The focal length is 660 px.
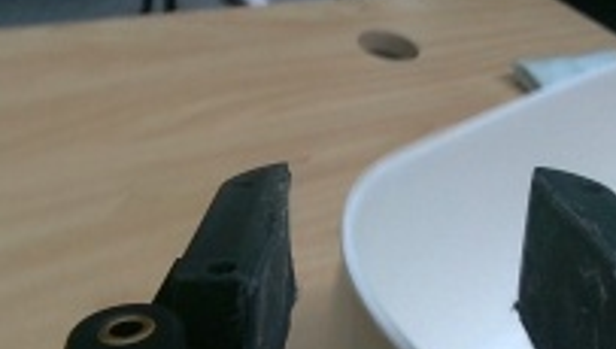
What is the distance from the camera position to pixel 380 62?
49.9 centimetres

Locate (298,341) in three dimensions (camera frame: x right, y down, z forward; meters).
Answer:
(-0.003, 0.072, 0.282)

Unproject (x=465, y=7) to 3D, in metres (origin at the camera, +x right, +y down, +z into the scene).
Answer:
(0.148, -0.155, 0.613)

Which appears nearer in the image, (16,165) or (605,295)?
(605,295)

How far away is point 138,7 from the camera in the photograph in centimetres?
180.3

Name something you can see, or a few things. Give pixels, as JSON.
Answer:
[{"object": "tub wall", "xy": [420, 338]}]

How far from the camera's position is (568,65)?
1.705ft

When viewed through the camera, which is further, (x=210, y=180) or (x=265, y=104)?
(x=265, y=104)

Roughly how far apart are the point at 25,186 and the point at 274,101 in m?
0.16

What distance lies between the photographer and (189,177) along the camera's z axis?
1.176 feet

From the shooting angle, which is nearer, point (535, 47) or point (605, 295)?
point (605, 295)

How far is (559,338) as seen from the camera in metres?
0.09

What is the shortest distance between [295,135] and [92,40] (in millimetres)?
160

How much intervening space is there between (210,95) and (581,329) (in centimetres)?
36.3

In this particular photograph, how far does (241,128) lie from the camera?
40.2 cm

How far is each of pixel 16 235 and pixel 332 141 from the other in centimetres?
18.4

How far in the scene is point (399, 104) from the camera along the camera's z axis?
0.45m

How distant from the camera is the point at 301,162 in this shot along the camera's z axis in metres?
0.39
